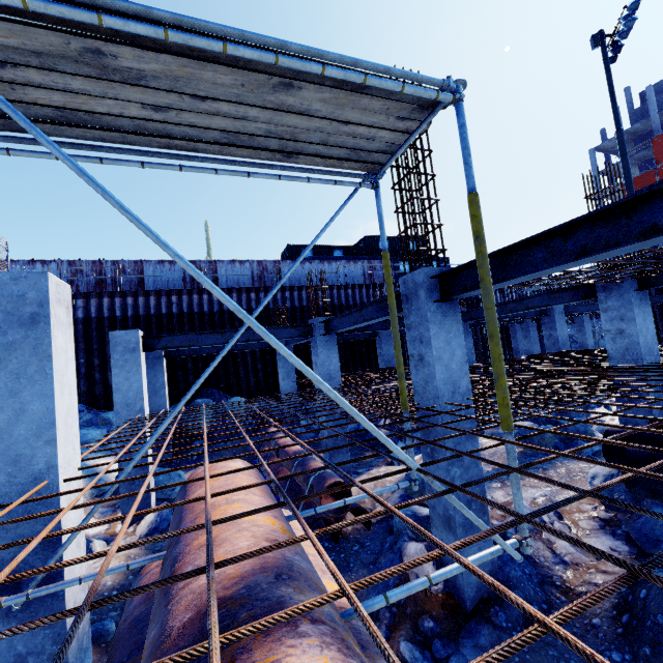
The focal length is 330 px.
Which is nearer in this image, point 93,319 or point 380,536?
point 380,536

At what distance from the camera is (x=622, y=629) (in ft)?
12.2

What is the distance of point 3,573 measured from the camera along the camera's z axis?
1571 millimetres

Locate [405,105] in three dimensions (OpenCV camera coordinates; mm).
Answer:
(701, -2143, 3139)

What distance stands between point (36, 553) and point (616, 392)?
929 cm

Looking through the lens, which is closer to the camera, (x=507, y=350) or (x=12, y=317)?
(x=12, y=317)

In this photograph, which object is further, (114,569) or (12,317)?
(12,317)

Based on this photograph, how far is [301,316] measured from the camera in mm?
19625

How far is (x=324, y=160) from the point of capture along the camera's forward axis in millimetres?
3873

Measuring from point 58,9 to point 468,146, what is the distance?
2932 millimetres

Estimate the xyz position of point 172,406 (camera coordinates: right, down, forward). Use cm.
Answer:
(-779, 368, 1625)

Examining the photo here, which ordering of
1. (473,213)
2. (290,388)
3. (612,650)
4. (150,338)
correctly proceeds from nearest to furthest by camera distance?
(473,213)
(612,650)
(150,338)
(290,388)

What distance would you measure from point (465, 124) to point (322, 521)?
7407 millimetres

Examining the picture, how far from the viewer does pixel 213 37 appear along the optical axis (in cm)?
232

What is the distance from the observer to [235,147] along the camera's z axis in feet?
11.4

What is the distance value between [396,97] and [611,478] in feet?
22.3

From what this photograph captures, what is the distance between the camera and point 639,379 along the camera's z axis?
15.8ft

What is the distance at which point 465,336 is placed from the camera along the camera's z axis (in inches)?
449

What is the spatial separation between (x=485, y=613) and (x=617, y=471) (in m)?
3.34

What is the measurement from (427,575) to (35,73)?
461 centimetres

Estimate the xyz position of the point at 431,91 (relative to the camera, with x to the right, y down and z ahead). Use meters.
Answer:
(0.85, -2.04, 2.82)

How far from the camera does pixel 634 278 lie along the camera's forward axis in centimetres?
666

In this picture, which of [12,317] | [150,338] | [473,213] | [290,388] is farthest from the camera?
[290,388]
